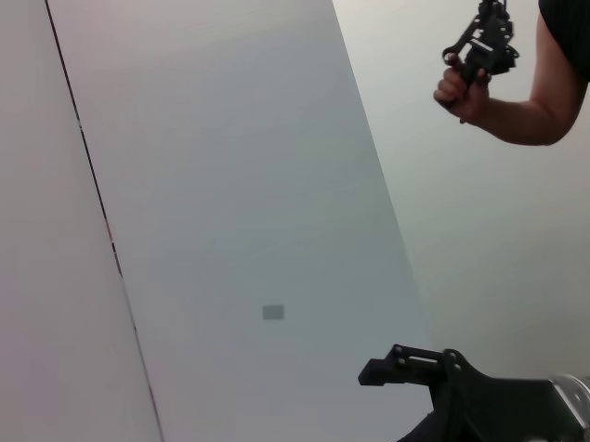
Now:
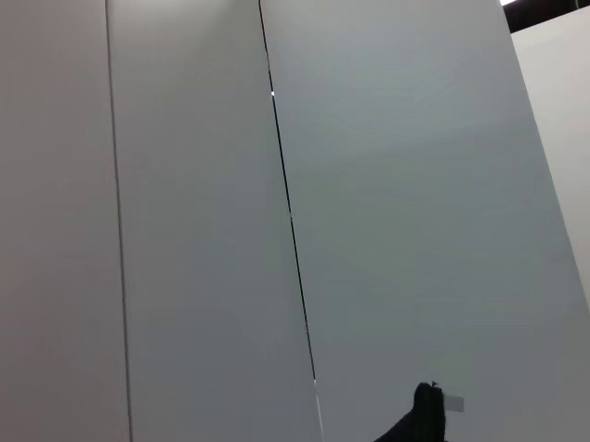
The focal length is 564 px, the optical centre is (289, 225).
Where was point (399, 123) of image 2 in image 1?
[196, 18]
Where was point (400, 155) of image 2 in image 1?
[201, 56]
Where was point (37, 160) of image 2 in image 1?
out of view
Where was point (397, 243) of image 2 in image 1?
[206, 155]
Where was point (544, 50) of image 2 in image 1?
out of view
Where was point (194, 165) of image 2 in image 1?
out of view
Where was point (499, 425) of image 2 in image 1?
[317, 325]
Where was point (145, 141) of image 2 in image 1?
out of view
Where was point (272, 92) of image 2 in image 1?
out of view
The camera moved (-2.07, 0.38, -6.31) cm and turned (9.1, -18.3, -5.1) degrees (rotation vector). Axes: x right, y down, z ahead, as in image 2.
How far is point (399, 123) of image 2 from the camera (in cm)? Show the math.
Match in image 1: (196, 18)
Lens distortion: small
With the camera's turn undone = (196, 18) rotated by (-9.1, 18.3, 5.1) degrees = (392, 116)
Shift in x = 392 − 399 = -7 px, too small to triangulate
Depth by eye ≈ 92.8 cm
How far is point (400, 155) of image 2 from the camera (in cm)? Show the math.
Match in image 1: (201, 56)
Lens distortion: small
With the camera's turn undone = (201, 56) rotated by (-9.1, 18.3, 5.1) degrees = (394, 151)
Shift in x = 394 − 400 = -6 px, too small to triangulate
Depth by eye ≈ 91.4 cm
